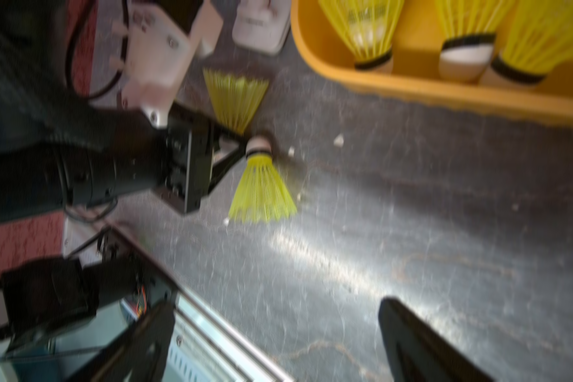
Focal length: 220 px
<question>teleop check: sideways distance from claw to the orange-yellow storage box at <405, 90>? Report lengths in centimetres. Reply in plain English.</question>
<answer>Measured left/right from the fingertips, the orange-yellow storage box at <405, 90> sits 6.8 cm right.</answer>
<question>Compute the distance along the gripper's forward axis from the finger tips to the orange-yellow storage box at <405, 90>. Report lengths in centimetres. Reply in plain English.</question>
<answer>Along the gripper's pointing direction, the orange-yellow storage box at <405, 90> lies ahead of the fingertips by 6.4 cm.</answer>
